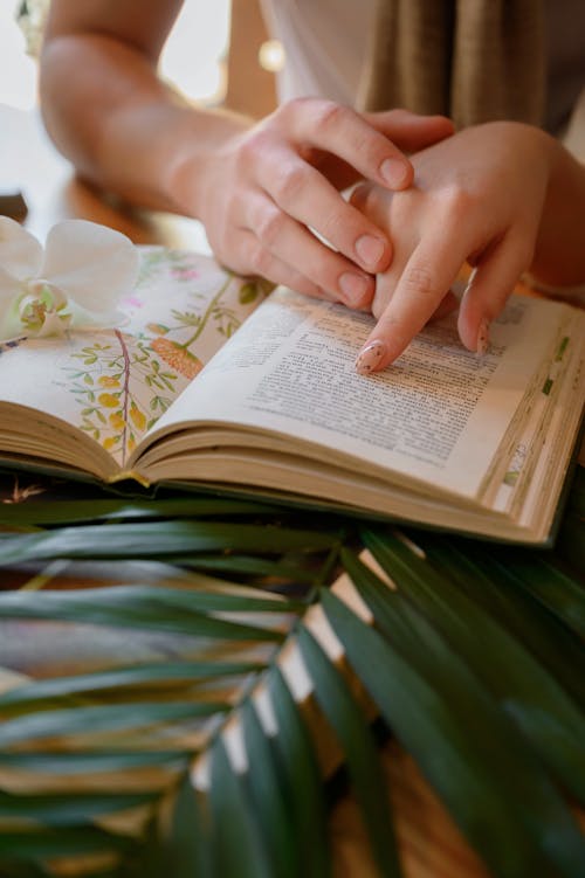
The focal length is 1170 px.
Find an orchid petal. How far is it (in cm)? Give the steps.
Position in the image: (90, 264)
Opposite edges: (50, 229), (122, 294)
Apparent span = √((122 − 50)² + (294 − 229)²) = 97 px
True span ≈ 4.0 cm
Distance from the camera = focal length × true span ÷ apparent span = 1170 × 4.0 ÷ 97 = 48.2 cm
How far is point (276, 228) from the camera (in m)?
0.503
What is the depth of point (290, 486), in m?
0.406
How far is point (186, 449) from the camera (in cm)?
41.7
